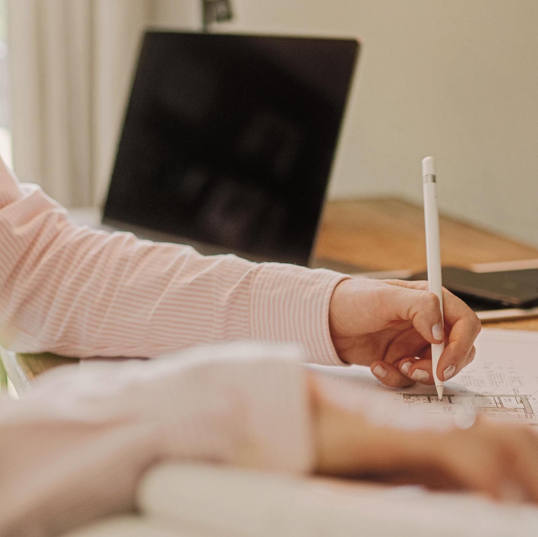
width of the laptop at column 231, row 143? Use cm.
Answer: 33.4 centimetres.
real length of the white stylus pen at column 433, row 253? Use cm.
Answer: 17.7 centimetres.
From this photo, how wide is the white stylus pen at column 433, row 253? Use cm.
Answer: 0.9 centimetres.
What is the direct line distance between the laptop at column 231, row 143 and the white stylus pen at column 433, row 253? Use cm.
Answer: 39.6 centimetres.
